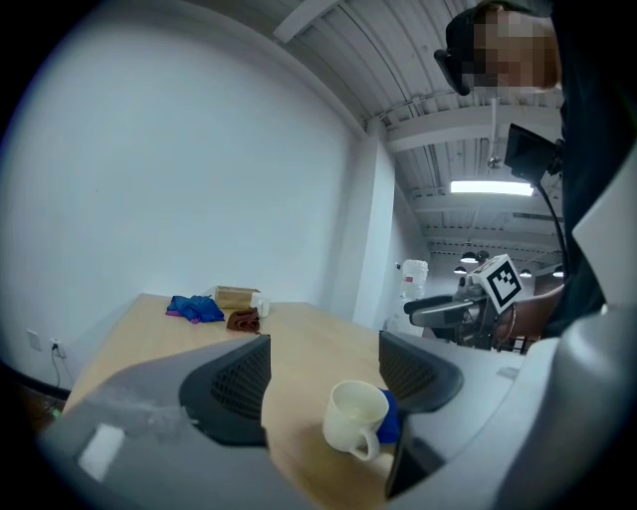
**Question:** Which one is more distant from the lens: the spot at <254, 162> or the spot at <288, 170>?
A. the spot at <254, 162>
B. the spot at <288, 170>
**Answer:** B. the spot at <288, 170>

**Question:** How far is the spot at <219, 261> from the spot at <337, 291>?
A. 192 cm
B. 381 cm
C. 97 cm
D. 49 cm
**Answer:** C. 97 cm

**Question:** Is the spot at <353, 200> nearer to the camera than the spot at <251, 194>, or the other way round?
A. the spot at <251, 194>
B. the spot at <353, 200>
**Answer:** A. the spot at <251, 194>

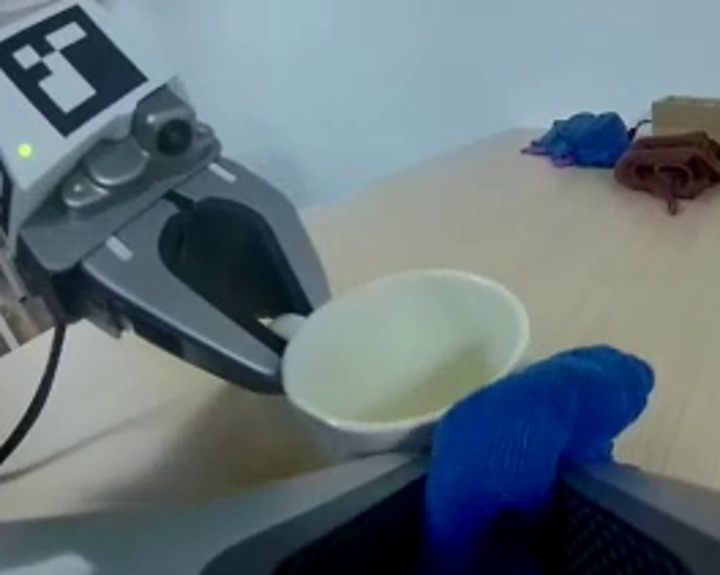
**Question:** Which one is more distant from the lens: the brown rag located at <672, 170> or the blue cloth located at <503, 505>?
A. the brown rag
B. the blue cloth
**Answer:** A. the brown rag

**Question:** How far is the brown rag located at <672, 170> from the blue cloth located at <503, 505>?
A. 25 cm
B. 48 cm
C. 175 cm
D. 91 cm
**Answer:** B. 48 cm

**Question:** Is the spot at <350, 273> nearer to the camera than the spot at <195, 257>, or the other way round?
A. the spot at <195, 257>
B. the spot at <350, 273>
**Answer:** A. the spot at <195, 257>

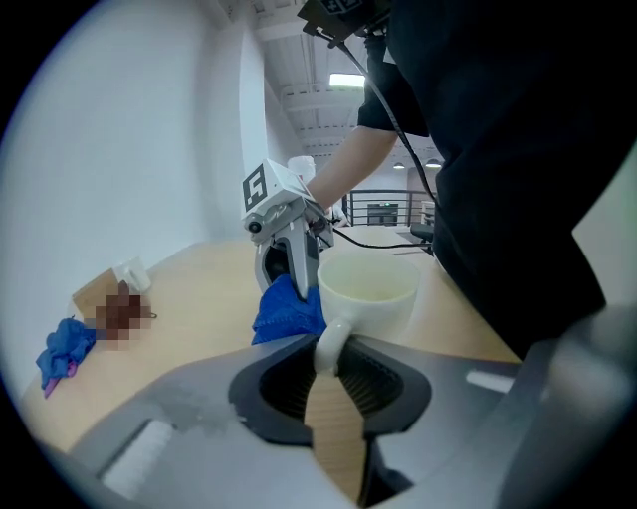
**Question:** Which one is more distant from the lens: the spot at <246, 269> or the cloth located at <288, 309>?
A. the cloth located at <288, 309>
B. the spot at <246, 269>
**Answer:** B. the spot at <246, 269>

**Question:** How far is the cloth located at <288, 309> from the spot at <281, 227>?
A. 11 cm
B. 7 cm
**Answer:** A. 11 cm

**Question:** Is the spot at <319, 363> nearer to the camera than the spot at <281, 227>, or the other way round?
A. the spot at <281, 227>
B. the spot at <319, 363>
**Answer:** B. the spot at <319, 363>

